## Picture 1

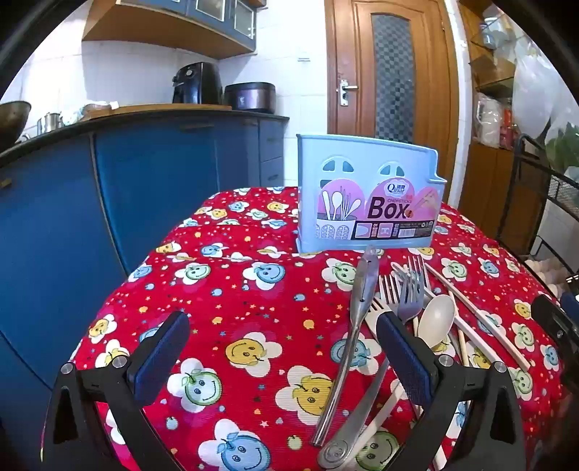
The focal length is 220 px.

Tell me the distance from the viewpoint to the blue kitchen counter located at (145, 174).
47.2 centimetres
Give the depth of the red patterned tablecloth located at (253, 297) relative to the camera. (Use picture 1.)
19.5 centimetres
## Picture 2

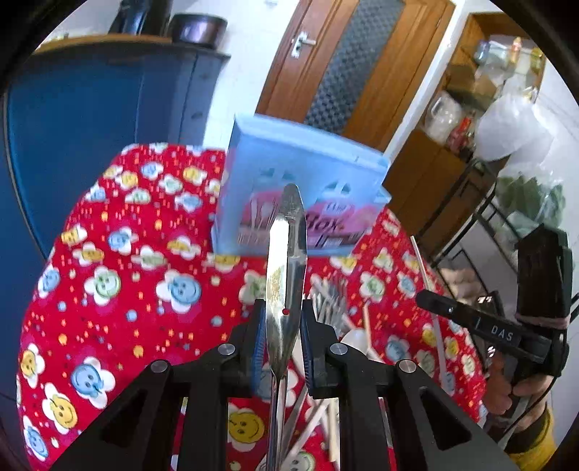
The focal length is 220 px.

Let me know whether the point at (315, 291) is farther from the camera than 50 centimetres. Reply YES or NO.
NO
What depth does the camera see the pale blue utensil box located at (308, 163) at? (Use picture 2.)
17.1 centimetres
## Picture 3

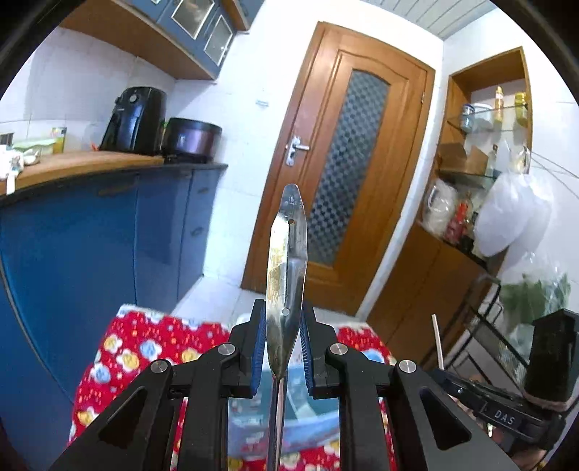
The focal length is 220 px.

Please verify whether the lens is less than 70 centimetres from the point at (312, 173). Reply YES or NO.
NO
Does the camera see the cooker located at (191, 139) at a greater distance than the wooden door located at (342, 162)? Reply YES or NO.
NO
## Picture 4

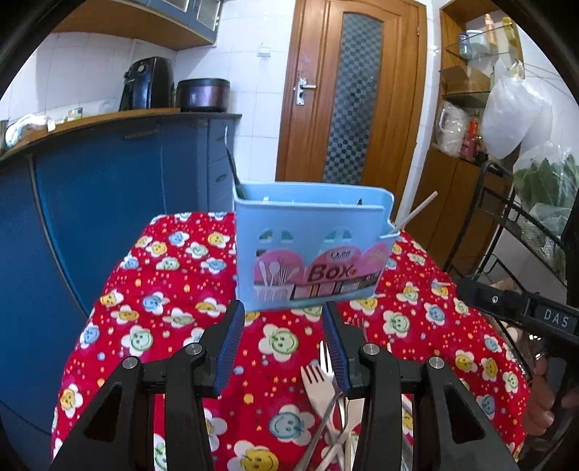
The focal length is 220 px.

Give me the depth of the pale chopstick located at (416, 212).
23.1 centimetres
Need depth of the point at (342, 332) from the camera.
9.2 centimetres
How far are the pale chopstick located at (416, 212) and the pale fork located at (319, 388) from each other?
21.8 centimetres
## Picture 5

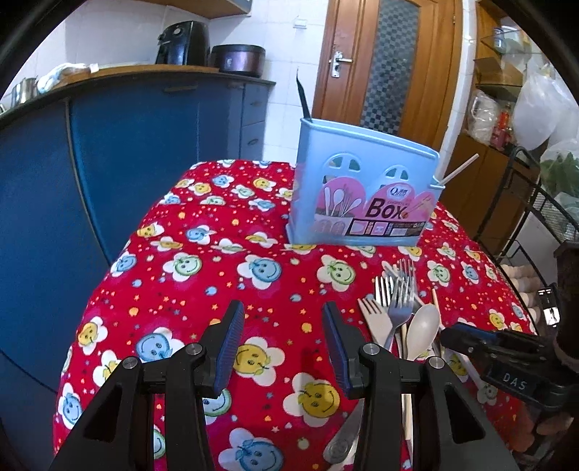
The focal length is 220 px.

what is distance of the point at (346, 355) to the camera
7.5 centimetres
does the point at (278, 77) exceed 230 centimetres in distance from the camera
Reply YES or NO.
NO
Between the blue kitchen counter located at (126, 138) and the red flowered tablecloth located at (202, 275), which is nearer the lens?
The red flowered tablecloth
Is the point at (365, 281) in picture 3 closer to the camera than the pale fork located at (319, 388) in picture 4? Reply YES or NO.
NO
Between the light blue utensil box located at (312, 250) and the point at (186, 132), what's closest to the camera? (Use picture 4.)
The light blue utensil box located at (312, 250)
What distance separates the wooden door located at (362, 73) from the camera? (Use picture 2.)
96.0 centimetres
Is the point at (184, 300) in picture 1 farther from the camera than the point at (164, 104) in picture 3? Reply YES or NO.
NO
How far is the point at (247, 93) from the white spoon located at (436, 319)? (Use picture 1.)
130.2 centimetres
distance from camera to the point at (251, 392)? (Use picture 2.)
7.1 centimetres
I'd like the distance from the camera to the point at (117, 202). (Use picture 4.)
48.2 centimetres
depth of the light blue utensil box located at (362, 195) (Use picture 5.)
21.4 centimetres
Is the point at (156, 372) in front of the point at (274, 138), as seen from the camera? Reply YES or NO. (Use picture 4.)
YES
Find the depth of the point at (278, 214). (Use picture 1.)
38.0 centimetres
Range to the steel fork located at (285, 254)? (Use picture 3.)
11.8 centimetres
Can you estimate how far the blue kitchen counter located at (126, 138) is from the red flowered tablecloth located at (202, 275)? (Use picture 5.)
45.9 centimetres
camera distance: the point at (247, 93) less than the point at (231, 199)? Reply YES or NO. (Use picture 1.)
NO
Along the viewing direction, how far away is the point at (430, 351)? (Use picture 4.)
20.7 centimetres
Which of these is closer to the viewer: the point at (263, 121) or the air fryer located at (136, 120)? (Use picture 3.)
The air fryer located at (136, 120)
